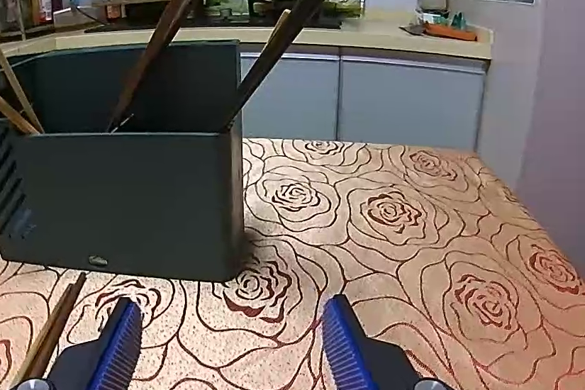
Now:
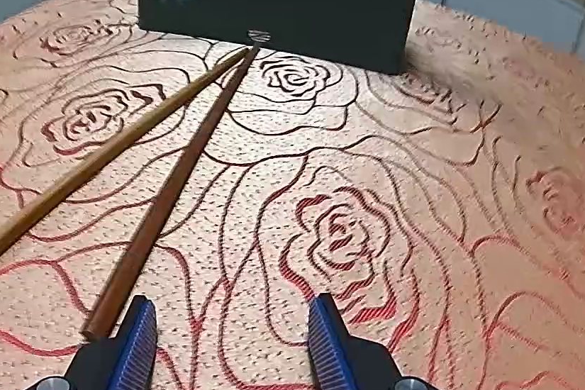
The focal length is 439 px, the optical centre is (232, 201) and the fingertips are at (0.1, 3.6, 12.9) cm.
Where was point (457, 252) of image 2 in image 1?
out of view
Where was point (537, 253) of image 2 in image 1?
out of view
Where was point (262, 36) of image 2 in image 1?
[99, 261]
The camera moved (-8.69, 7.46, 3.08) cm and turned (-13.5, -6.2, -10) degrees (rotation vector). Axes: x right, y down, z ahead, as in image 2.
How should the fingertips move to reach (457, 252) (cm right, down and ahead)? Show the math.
Match in image 1: out of view, so can't triangulate
Depth ≈ 16.0 cm
Right of the camera ≈ 9.1 cm
Down from the camera ≈ 2.1 cm
From the fingertips = (right, down, depth) - fingertips = (9.1, 2.1, 16.0) - (0.1, 3.6, 12.9) = (9.0, -1.5, 3.1) cm
Is that point where the fingertips would close? no
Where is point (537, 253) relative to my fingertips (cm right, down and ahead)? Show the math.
Match in image 1: out of view, so can't triangulate
Depth ≈ 16.0 cm
Right of the camera ≈ 13.6 cm
Down from the camera ≈ 2.3 cm
From the fingertips = (right, down, depth) - fingertips = (13.6, 2.3, 16.0) - (0.1, 3.6, 12.9) = (13.5, -1.3, 3.1) cm
Is that point where the fingertips would close? no
